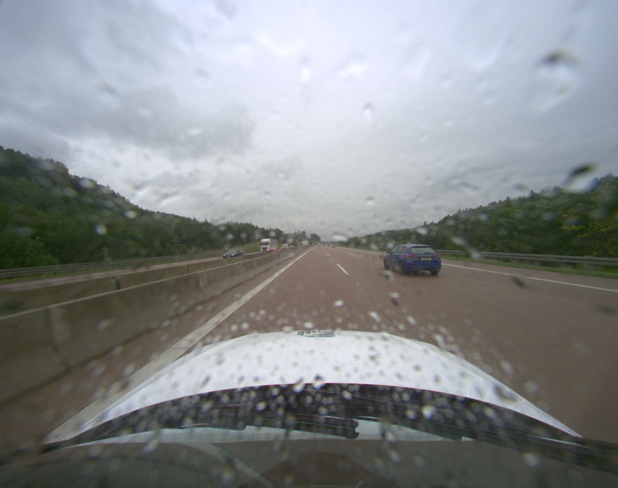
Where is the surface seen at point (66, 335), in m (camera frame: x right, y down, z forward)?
(-3.15, 1.17, 2.95)

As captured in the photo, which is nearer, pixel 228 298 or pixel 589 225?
pixel 228 298

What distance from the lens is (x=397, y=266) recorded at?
11753 millimetres

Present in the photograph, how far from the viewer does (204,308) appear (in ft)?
18.5

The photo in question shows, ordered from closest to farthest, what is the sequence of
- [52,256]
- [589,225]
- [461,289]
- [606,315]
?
[606,315], [461,289], [52,256], [589,225]

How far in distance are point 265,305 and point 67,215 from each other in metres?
64.3

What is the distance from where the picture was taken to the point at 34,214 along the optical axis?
1337 inches

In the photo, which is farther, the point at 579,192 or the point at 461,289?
the point at 579,192

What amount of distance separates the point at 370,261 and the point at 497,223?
129 ft

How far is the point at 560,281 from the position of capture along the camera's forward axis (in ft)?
28.2

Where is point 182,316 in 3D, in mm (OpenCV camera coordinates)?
(-2803, 1553, 4950)

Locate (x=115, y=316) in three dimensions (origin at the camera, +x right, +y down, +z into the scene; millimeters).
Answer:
(-3109, 1144, 3633)

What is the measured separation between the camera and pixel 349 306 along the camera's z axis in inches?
219

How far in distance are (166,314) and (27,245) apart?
139 ft

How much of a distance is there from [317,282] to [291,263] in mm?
9512

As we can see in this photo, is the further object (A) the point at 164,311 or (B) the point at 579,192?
(B) the point at 579,192

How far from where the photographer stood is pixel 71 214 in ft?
167

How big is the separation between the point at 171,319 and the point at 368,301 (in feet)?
14.8

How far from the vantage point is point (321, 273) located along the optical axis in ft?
39.4

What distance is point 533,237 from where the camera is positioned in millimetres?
42127

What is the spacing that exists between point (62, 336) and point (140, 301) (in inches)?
49.5

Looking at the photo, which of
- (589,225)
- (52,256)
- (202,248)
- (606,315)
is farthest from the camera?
(202,248)

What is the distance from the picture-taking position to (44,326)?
274 centimetres
